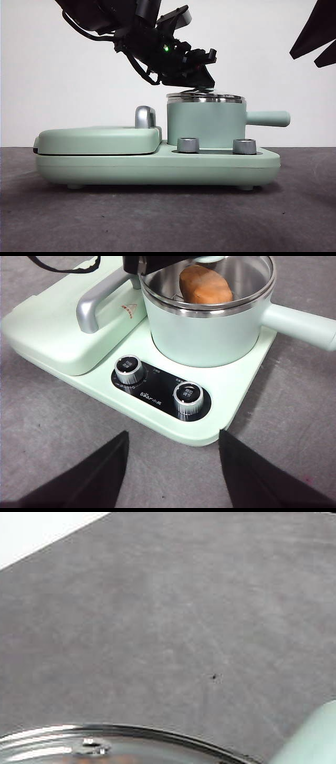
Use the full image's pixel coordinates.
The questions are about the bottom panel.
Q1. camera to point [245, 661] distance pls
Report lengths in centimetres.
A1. 48

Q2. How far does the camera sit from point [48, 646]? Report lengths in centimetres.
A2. 49

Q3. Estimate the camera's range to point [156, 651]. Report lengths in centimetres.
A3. 49

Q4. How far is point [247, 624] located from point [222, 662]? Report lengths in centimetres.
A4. 6

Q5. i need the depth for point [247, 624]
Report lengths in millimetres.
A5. 527

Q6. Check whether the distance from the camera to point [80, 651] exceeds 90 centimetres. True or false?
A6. false

